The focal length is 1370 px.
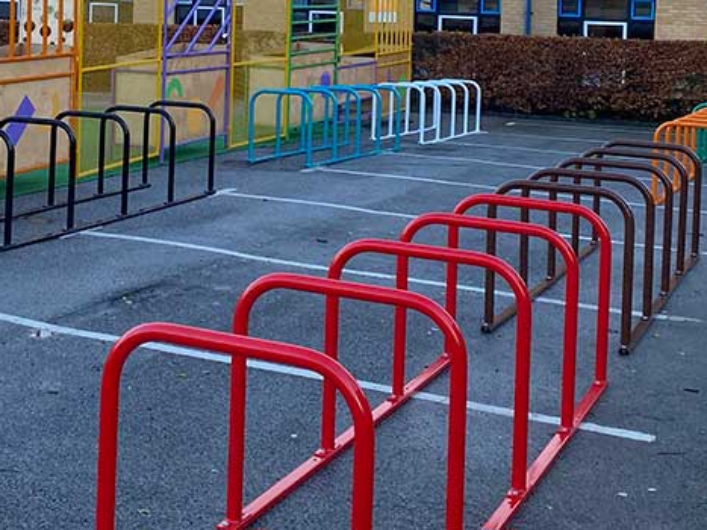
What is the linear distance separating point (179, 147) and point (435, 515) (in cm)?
1109

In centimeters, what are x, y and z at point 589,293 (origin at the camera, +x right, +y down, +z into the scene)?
(149, 18, 876)

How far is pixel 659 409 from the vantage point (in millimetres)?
6313

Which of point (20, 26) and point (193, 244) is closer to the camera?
point (193, 244)

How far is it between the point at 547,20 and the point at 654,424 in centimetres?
2001

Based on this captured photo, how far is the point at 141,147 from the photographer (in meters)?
14.5

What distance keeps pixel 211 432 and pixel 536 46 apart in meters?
17.7

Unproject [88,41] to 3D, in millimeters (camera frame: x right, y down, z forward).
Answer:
(-2858, -2410, 14723)

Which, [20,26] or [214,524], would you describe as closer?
[214,524]

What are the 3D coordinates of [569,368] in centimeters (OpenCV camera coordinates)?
(91, 44, 584)

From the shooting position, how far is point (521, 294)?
522 cm

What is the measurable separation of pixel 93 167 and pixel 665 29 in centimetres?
1377

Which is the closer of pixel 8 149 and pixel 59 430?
pixel 59 430

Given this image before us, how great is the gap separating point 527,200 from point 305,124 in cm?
988

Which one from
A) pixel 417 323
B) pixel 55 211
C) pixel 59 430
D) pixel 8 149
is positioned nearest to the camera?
pixel 59 430

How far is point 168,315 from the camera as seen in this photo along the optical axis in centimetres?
776

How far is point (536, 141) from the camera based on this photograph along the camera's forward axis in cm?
1893

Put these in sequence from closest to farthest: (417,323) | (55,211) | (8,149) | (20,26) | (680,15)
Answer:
(417,323) → (8,149) → (55,211) → (20,26) → (680,15)

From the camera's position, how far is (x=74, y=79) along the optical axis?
1263cm

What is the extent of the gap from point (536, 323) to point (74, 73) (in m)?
6.31

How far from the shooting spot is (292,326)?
7.59 meters

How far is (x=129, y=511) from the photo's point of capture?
15.8ft

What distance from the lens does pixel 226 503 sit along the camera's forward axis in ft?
16.0
